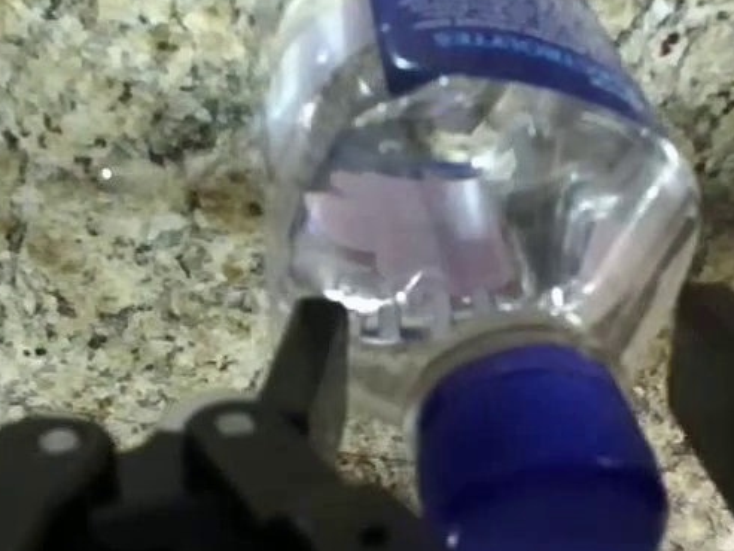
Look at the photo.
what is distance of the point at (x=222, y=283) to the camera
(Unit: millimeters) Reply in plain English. The camera sees the point at (x=222, y=283) at a depth of 330 mm.
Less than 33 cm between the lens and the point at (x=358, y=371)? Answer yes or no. Yes.
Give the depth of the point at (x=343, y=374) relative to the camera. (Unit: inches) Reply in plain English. The depth of the point at (x=343, y=374) is 5.6 in.
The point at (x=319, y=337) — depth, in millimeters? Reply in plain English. Measured from the camera, the point at (x=319, y=337) is 145 mm away.
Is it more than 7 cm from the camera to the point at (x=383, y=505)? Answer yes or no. Yes.
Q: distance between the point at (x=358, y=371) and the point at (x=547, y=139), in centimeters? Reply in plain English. The distance separating the point at (x=358, y=371) and the point at (x=547, y=139) is roughly 4.4 cm.
